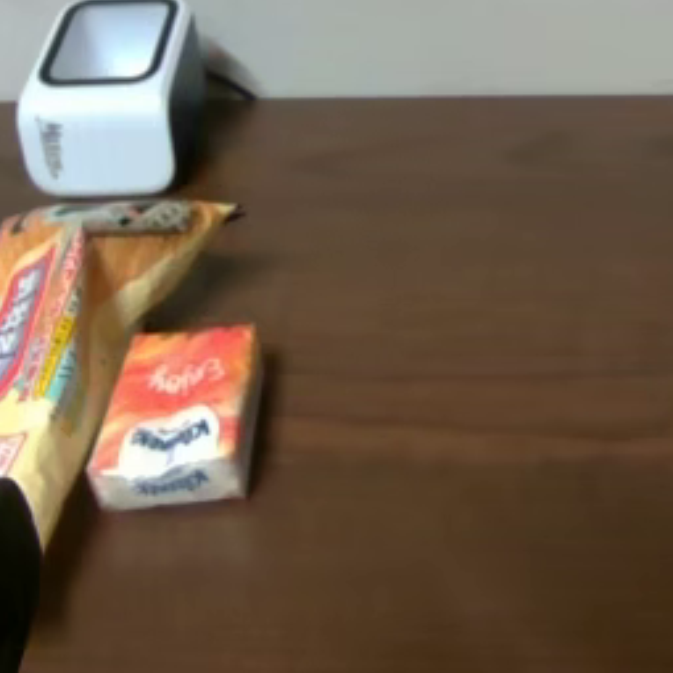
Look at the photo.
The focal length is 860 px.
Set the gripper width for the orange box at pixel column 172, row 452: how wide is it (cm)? 5.3 cm
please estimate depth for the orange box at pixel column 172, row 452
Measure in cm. About 29.3 cm from the camera.
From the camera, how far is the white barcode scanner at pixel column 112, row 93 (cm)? 48.2 cm or so.
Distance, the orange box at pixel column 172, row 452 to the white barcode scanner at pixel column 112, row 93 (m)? Approximately 0.262 m.
